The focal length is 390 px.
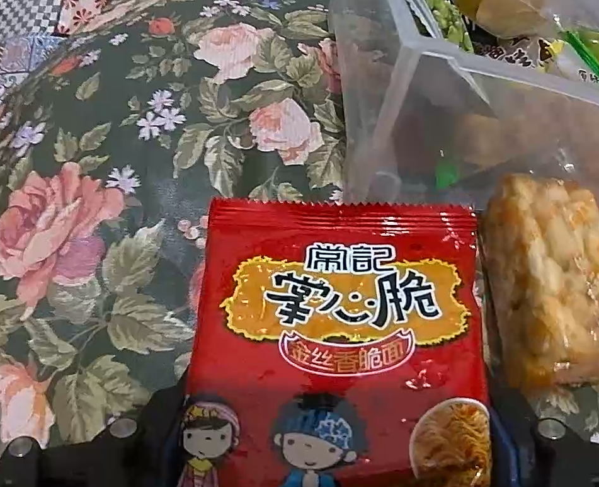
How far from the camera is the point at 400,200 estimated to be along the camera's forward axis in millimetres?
137

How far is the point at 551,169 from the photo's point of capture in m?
0.12

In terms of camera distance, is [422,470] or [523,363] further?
[523,363]

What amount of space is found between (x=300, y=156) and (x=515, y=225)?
87 millimetres

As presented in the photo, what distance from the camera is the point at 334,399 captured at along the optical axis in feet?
0.26

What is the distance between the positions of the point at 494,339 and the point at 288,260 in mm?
76

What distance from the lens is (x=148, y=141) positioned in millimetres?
156

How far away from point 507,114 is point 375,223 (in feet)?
0.17

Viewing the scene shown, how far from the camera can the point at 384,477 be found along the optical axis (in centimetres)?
7.0

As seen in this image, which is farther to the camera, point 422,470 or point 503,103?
point 503,103

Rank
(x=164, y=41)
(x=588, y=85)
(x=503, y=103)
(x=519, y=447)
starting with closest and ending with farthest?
(x=519, y=447) → (x=503, y=103) → (x=588, y=85) → (x=164, y=41)

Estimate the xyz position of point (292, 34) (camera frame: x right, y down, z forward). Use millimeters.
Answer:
(-6, -118, 196)

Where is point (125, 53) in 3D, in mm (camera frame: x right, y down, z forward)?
(-97, -103, 178)

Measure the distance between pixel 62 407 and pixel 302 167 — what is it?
13.0 centimetres

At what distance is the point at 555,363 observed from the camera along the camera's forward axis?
88mm

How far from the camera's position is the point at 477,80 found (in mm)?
84

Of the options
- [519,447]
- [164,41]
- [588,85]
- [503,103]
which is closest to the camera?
[519,447]

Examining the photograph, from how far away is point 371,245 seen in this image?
10.5 cm

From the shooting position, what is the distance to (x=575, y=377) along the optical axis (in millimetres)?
91

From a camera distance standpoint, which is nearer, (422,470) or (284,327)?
(422,470)

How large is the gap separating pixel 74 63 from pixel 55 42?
1.714ft

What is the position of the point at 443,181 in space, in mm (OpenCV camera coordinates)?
(49, -22, 126)

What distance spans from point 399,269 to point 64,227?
126 mm
